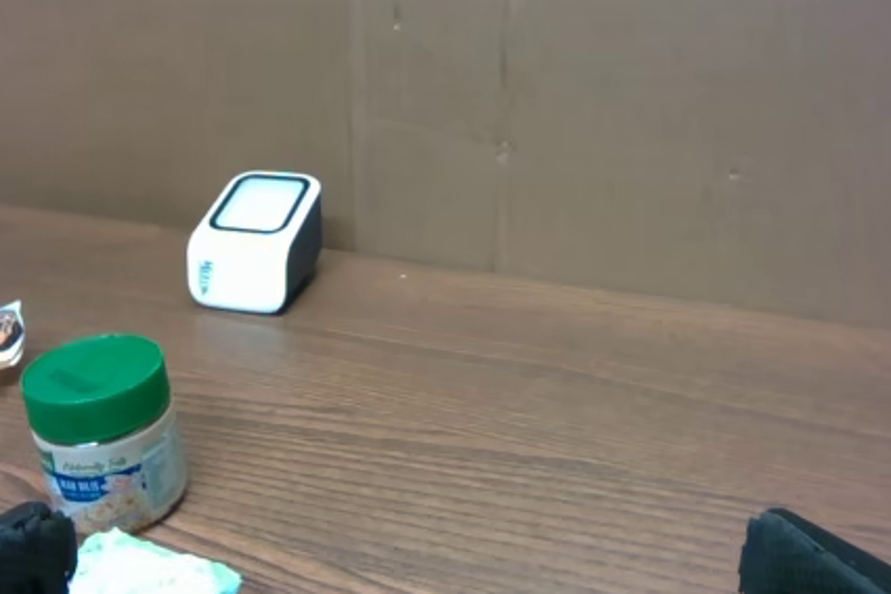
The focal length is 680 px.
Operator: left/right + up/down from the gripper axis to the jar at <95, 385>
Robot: It's 15.5 cm left and 10.2 cm down in the gripper's frame.
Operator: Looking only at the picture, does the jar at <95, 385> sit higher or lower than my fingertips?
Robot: In the picture, the jar at <95, 385> appears higher than the fingertips.
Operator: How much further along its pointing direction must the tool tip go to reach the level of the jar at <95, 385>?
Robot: That'd be 20.0 cm.
